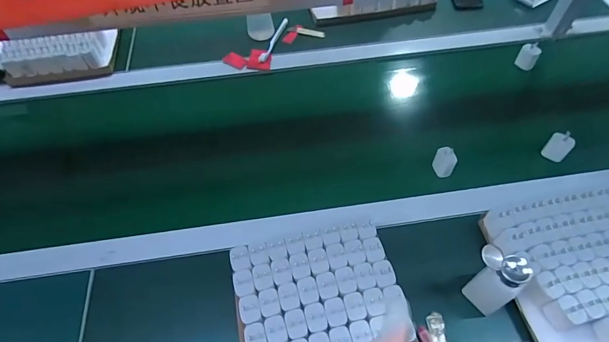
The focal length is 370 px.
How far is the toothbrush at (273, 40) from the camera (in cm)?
97.1
